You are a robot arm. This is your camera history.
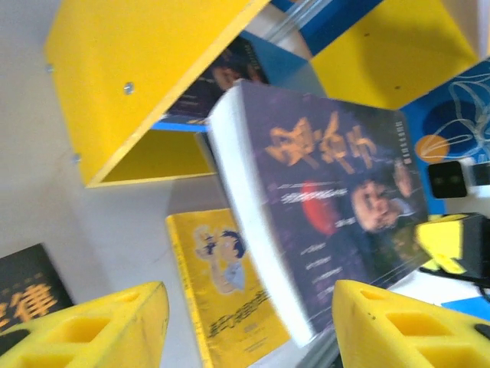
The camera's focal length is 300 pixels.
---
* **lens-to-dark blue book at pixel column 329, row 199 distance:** 20.3 cm.
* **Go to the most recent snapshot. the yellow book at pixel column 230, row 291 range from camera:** 40.6 cm.
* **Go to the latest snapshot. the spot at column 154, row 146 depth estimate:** 43.1 cm.
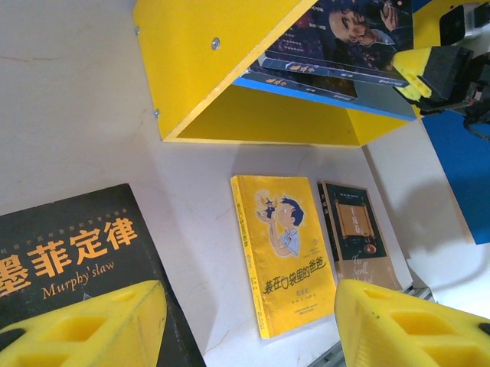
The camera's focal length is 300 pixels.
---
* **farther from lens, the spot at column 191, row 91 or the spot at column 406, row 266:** The spot at column 406, row 266.
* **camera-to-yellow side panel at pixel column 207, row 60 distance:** 29.5 cm.
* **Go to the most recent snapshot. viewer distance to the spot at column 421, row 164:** 70.4 cm.
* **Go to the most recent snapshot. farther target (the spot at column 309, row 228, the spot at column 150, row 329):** The spot at column 309, row 228.
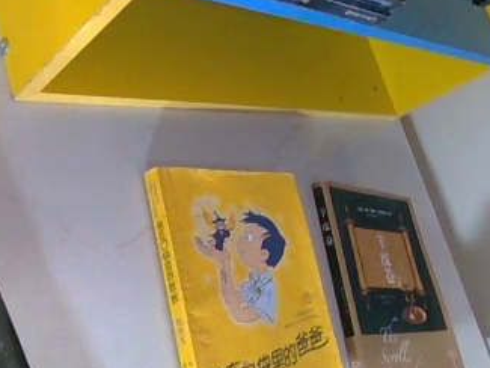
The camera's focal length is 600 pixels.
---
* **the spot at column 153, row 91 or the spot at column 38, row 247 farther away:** The spot at column 153, row 91.
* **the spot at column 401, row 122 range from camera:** 81.9 cm.
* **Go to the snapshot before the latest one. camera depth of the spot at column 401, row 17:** 35.9 cm.
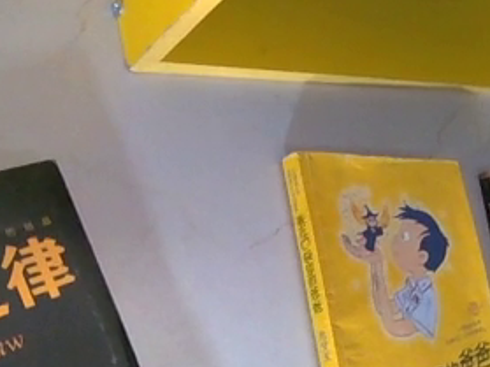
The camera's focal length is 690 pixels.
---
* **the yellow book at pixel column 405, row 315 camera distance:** 41.7 cm.
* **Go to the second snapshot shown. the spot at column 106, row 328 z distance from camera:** 6.4 cm.
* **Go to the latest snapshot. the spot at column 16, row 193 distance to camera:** 30.5 cm.
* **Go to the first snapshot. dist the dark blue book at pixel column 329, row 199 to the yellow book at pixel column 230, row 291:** 25.5 cm.
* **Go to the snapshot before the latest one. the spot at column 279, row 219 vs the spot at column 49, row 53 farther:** The spot at column 279, row 219.
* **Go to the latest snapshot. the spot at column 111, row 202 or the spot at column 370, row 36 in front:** The spot at column 111, row 202.
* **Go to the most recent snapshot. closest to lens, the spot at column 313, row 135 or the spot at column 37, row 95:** The spot at column 37, row 95.
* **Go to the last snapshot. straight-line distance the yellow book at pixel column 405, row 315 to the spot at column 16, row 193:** 23.9 cm.
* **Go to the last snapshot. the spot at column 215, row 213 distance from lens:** 38.3 cm.
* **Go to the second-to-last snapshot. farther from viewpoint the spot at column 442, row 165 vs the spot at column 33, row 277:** The spot at column 442, row 165.
